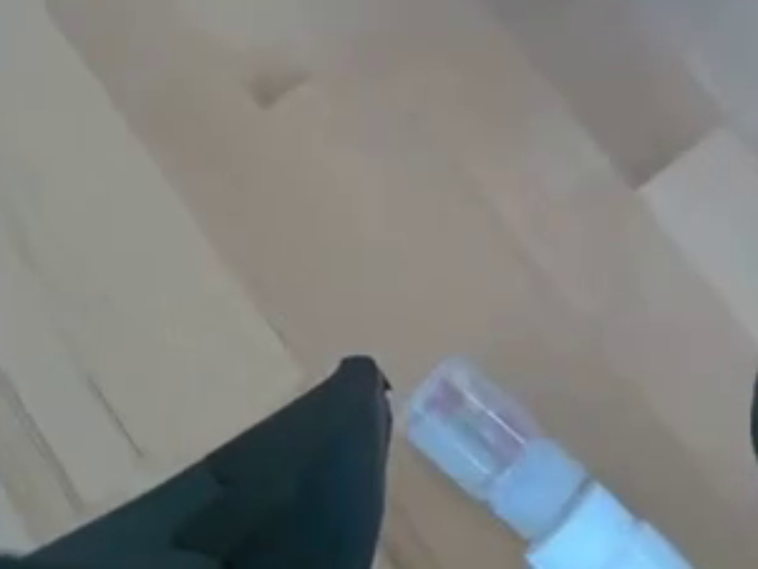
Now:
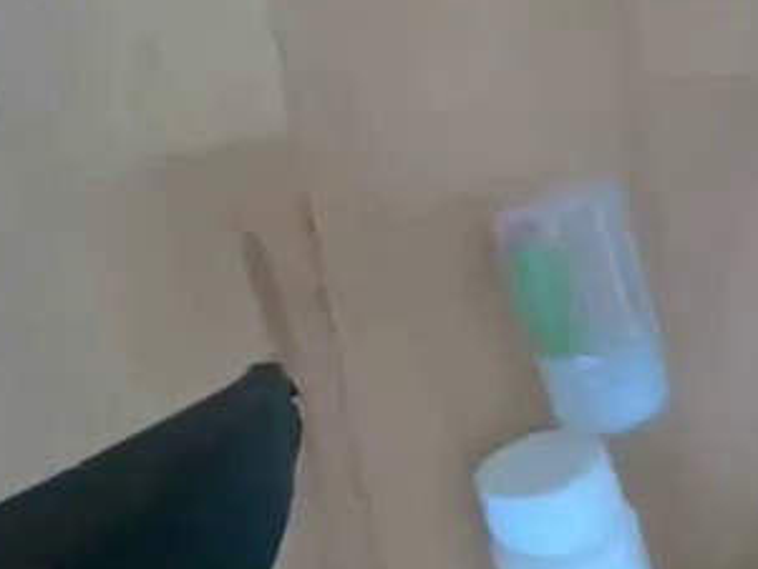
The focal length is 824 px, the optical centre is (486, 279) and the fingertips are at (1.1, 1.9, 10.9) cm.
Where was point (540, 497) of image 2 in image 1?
[557, 534]
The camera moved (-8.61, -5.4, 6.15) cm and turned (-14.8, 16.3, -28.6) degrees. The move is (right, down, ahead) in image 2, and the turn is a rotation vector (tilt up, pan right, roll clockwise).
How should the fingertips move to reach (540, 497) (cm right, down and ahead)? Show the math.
Match in image 1: (557, 534)
Lens distortion: small
Corrected for the turn = (557, 534) rotated by (14.8, -16.3, 28.6) degrees = (252, 270)
Shift in x = 252 - 540 = -288 px
Pixels from centre = 252 - 486 = -234 px
Depth = (focal length · move right - pixels from centre · move ahead) / shift = (824 · (-8.61) - (-234) · 6.15) / (-288) = (-7094.64 - (-1439.1)) / (-288) = -5655.54 / (-288) = 19.6 cm
Right of the camera = (x - centre x) · depth / focal length = (540 - 486) · 19.6 / 824 = 1.3 cm
Down from the camera = (y - centre y) · depth / focal length = (497 - 279) · 19.6 / 824 = 5.2 cm
Offset = (right, down, depth) - fingertips = (1.3, 5.2, 19.6) - (1.1, 1.9, 10.9) = (0.2, 3.3, 8.7) cm
If I closed now, would that point be between the fingertips? no
